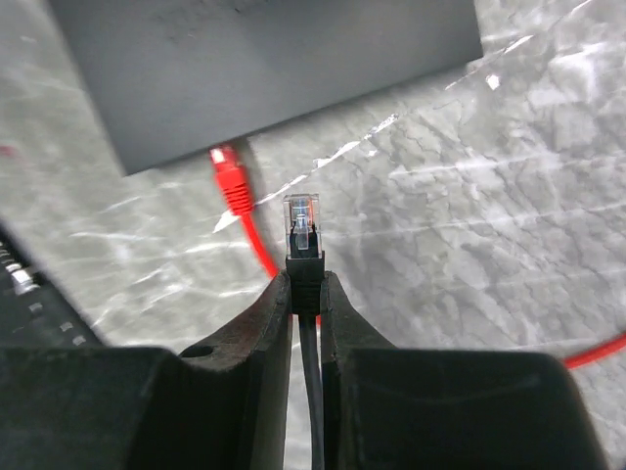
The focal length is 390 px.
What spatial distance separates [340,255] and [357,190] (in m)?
0.04

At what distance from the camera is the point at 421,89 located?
173 millimetres

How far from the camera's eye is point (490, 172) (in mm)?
181

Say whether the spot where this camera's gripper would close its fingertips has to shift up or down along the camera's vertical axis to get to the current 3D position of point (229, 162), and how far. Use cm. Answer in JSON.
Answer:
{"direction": "up", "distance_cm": 5.1}

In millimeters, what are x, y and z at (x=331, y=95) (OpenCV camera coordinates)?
(4, -55, 154)

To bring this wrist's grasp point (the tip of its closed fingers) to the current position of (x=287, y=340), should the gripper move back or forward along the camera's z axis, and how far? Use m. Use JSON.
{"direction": "back", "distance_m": 0.033}

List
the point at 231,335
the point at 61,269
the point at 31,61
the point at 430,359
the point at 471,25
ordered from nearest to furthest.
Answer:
the point at 430,359
the point at 231,335
the point at 471,25
the point at 31,61
the point at 61,269

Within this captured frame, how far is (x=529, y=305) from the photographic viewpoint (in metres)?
0.20

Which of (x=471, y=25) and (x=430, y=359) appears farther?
(x=471, y=25)

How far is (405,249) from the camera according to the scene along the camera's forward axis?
197 mm

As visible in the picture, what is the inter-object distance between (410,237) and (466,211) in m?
0.03

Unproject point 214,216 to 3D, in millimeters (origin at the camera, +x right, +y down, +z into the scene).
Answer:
(-55, -8, 201)

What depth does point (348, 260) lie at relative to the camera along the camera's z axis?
0.20 m

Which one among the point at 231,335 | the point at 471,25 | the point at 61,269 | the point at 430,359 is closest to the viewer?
the point at 430,359

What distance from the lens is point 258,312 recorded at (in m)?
0.10

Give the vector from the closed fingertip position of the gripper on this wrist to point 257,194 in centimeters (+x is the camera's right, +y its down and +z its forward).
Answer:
(-2.6, -3.8, 4.6)

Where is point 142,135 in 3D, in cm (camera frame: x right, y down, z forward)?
(-7.7, -4.2, 16.5)

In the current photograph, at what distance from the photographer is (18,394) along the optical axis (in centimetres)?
3.2

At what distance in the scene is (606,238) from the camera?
0.610ft

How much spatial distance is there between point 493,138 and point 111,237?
20.3 cm

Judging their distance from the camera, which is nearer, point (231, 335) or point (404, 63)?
point (231, 335)

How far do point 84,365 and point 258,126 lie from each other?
138 mm

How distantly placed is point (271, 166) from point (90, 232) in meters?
0.11

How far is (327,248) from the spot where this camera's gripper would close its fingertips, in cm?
5.4

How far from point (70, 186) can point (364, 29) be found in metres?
0.17

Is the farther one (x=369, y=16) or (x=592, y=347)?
(x=592, y=347)

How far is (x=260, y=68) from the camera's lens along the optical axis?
0.15 meters
